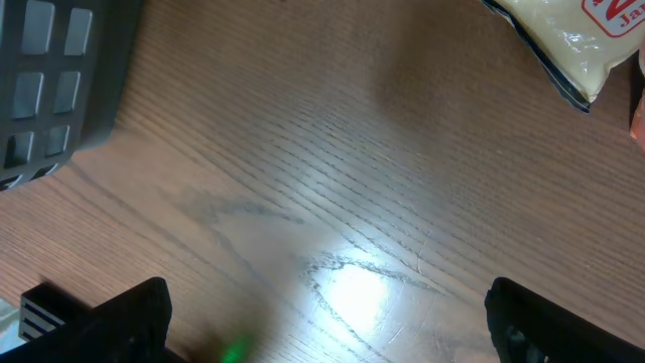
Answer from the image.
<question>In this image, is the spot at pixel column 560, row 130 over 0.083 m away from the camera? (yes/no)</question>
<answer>Yes.</answer>
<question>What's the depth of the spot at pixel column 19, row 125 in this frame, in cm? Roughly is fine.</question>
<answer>I'd say 18 cm.</answer>
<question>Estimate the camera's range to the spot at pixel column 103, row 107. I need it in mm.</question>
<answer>Maybe 234 mm.</answer>
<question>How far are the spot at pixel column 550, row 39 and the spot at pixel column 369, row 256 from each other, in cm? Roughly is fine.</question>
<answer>About 16 cm.</answer>
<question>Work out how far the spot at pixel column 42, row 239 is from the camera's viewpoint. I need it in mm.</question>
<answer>Close to 319 mm.</answer>
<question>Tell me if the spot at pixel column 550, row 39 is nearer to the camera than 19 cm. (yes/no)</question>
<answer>Yes.</answer>
